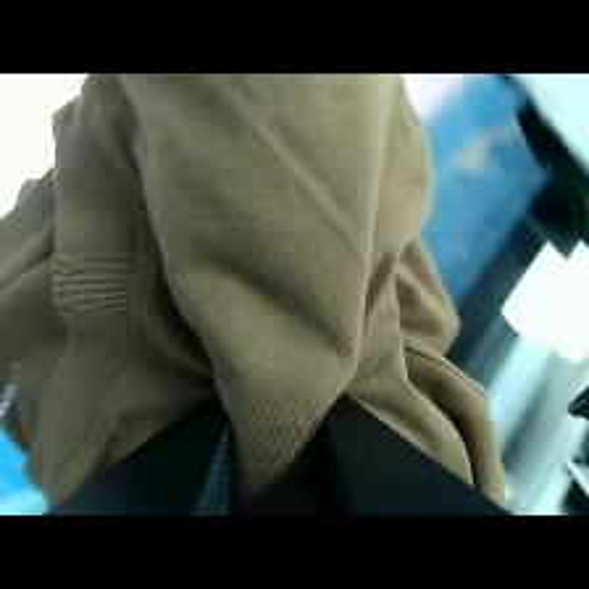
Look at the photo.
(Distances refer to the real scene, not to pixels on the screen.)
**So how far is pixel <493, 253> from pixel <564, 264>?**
It comes to 100mm.

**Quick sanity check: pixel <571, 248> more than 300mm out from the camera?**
yes

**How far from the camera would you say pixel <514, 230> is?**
I'd estimate 600mm.

